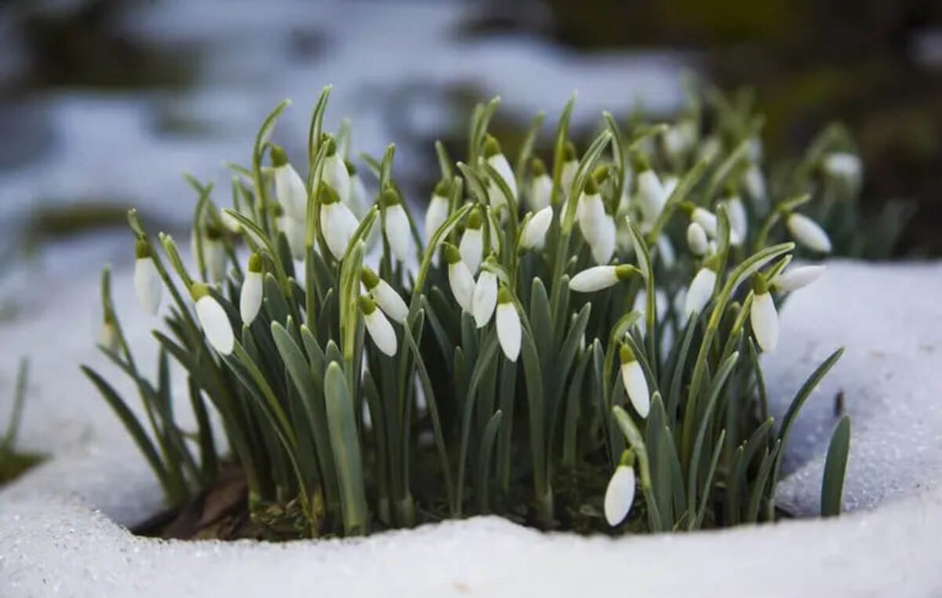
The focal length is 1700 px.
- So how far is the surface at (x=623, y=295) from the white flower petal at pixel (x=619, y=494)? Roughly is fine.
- Roughly 11 centimetres in a straight line.
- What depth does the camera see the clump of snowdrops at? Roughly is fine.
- 55 centimetres.
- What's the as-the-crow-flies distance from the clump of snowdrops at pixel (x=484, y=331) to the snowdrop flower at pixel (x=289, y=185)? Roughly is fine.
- My estimate is 8 centimetres.
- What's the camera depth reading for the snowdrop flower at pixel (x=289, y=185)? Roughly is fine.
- The camera is 56 centimetres from the snowdrop flower at pixel (x=289, y=185).
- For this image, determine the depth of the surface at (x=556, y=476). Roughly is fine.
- The surface at (x=556, y=476) sits about 60 centimetres away.
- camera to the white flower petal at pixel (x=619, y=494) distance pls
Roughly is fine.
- 51 centimetres from the camera.
